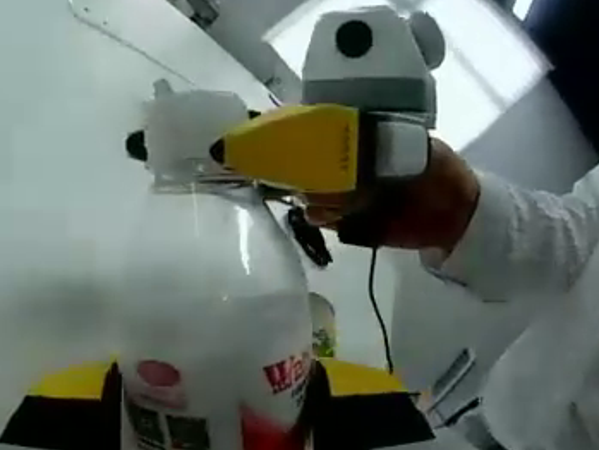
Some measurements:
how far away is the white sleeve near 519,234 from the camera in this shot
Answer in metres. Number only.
0.240
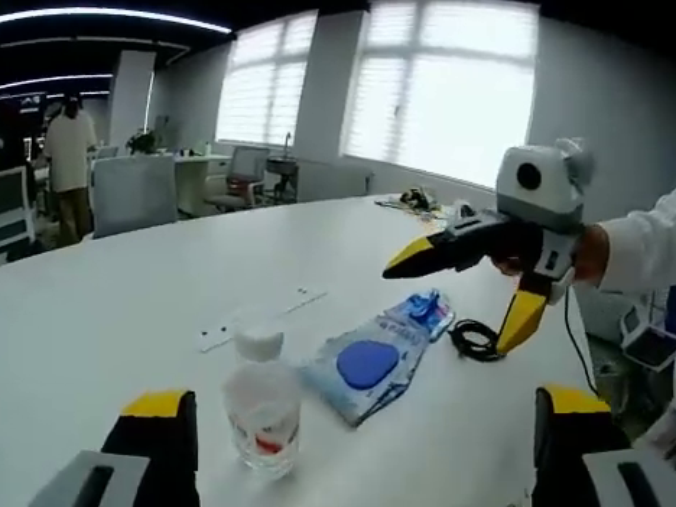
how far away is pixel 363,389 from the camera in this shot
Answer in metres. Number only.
0.366
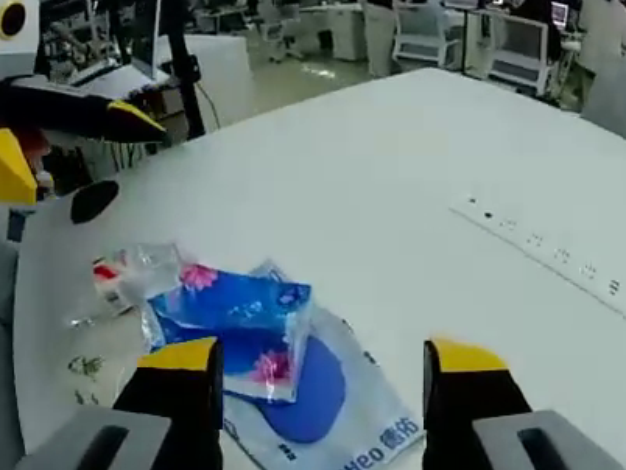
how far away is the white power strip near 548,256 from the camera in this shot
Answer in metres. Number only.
0.316
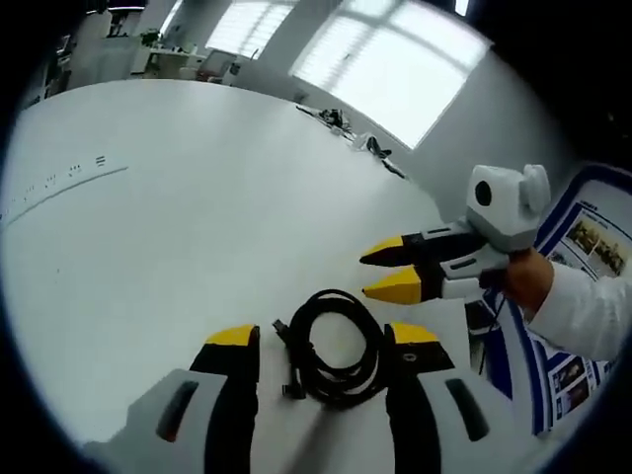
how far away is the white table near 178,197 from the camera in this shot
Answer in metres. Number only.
0.183
